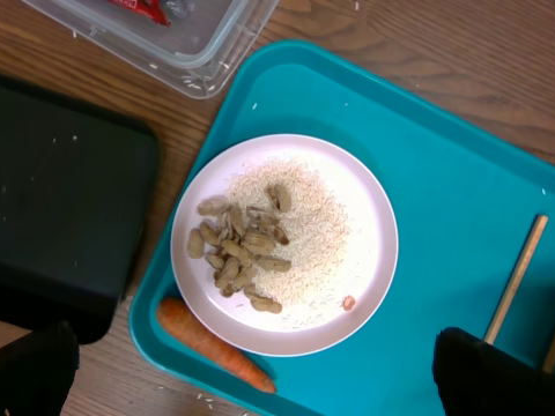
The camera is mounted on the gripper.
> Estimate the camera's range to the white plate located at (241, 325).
33.1 cm from the camera.
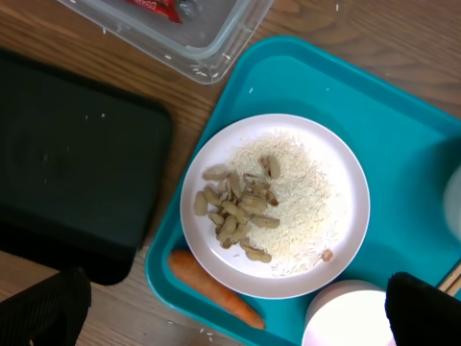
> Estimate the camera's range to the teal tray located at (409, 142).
31.5 cm from the camera.
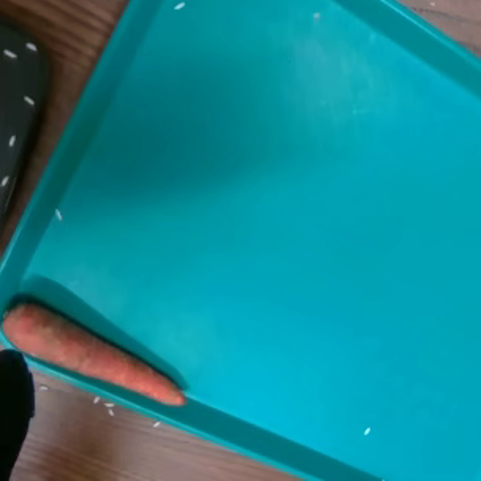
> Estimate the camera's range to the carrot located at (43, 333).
30.7 cm from the camera.
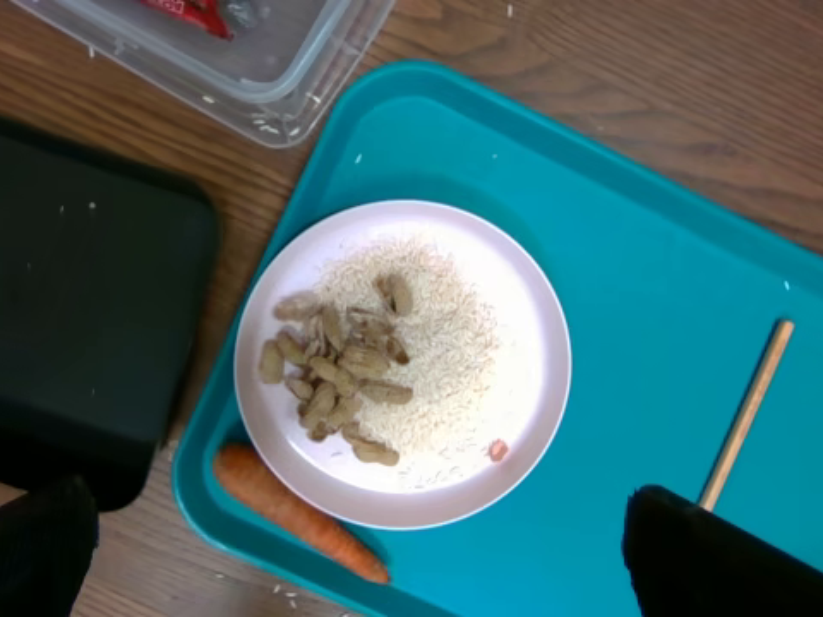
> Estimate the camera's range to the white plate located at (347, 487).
33.1 cm from the camera.
